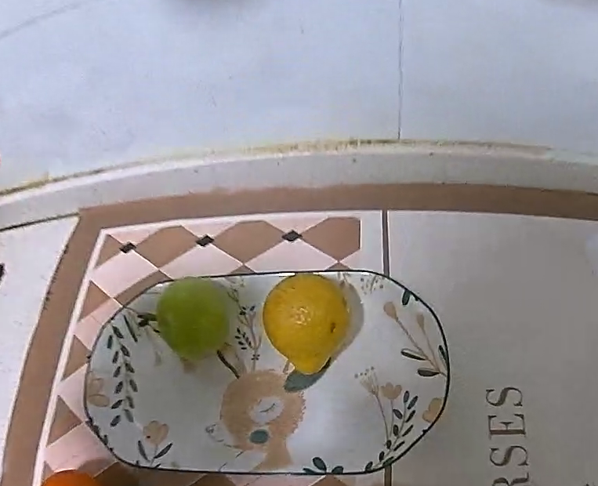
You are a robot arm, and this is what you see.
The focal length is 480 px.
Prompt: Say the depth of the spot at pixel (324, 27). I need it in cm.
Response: 35.3 cm or so.

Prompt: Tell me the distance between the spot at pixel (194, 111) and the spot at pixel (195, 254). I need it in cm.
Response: Roughly 13.2 cm.

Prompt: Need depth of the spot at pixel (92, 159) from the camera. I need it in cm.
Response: The camera is 47.3 cm from the spot at pixel (92, 159).

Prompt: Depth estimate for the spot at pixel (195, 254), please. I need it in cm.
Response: Looks like 44.5 cm.

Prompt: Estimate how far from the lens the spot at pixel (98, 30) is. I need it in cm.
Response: Close to 35.2 cm.

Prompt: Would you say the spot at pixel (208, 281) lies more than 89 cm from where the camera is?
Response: Nope

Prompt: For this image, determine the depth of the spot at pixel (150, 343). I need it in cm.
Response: Depth: 38.1 cm.

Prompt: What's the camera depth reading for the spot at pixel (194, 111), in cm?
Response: Somewhere near 42.7 cm.

